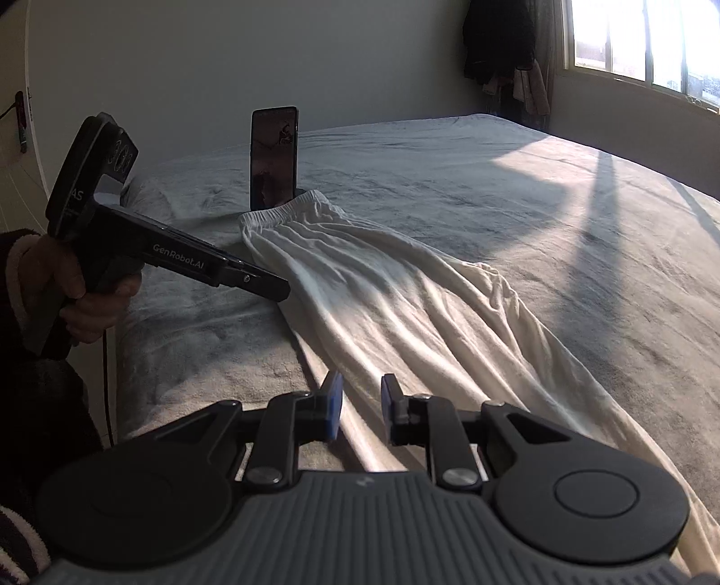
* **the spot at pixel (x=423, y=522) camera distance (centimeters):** 4
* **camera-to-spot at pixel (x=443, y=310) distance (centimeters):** 26
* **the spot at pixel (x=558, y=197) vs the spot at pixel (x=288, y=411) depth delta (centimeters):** 43
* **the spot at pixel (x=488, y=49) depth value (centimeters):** 181
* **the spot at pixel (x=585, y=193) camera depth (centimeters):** 55
